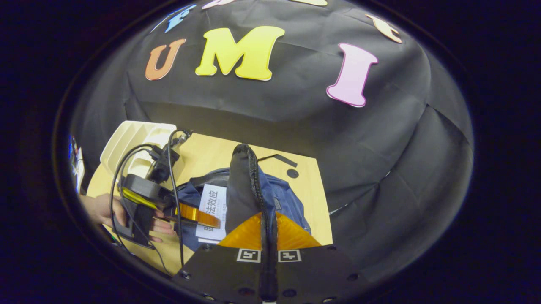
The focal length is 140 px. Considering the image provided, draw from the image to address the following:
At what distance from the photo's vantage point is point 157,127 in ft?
1.25

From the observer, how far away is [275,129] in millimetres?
624

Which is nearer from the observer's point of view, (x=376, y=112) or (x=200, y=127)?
(x=376, y=112)

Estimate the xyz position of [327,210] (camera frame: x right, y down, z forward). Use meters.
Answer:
(0.238, 0.205, 0.495)

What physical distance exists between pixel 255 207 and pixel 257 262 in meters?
0.09

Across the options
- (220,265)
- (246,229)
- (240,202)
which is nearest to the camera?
(220,265)

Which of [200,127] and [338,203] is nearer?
[200,127]

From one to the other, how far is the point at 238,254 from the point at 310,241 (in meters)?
0.05

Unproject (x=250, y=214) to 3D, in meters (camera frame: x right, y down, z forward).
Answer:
(-0.020, 0.063, 0.146)

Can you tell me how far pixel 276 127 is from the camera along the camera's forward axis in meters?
0.61

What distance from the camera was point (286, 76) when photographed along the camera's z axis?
0.43 meters

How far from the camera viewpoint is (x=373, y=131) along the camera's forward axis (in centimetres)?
49.1

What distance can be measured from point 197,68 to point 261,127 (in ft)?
1.57

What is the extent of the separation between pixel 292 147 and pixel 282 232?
2.083 feet

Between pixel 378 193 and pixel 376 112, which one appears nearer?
pixel 376 112

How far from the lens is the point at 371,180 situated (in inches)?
25.20

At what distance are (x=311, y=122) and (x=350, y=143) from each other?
0.23 meters

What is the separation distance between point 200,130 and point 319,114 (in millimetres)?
619

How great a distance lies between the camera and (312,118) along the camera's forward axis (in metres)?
0.55

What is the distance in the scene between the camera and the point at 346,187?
0.75 m

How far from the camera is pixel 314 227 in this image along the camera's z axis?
429 mm

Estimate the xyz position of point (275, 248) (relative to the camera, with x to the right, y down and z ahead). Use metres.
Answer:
(0.005, 0.064, 0.079)

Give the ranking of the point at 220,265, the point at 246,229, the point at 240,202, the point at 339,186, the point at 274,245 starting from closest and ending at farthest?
the point at 220,265
the point at 274,245
the point at 246,229
the point at 240,202
the point at 339,186
